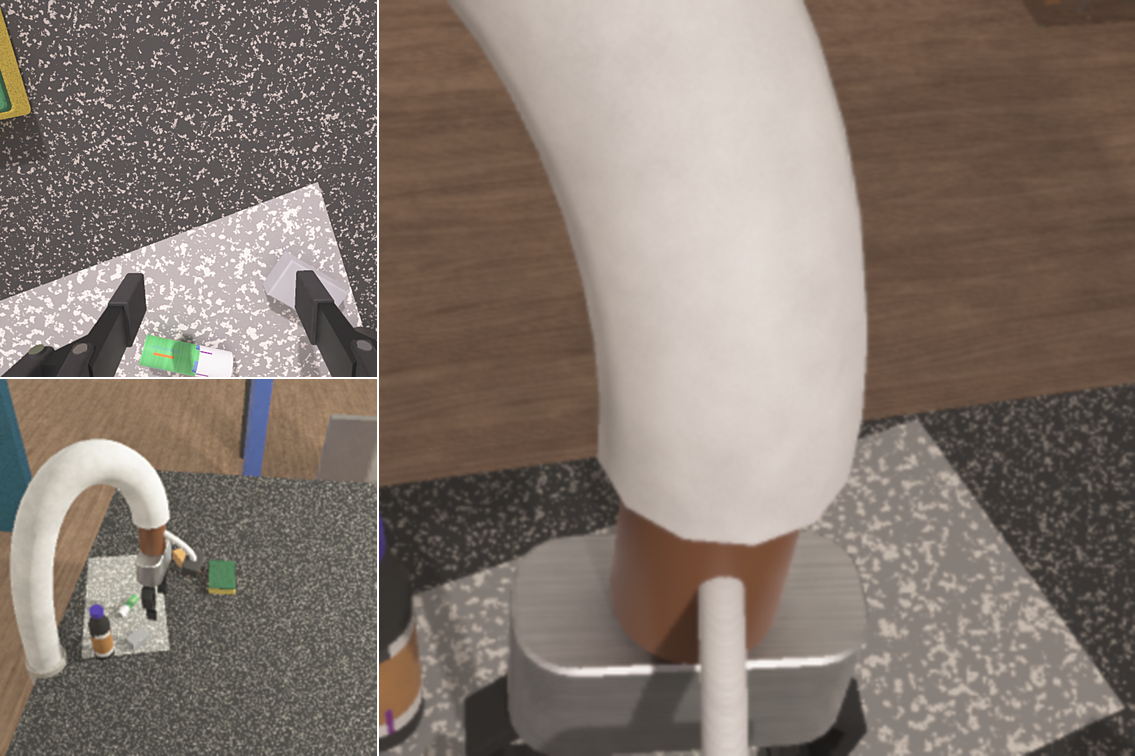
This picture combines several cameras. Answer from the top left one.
Which direction, up or down in its own view, must the hand go to point right at the battery?
down
How far should I advance the hand so its fingertips are level with the block at (286,281), in mm? No need to be exact.
44 mm
distance left right from fingers to the block at (286,281), in mm? No need to be exact.
49 mm right
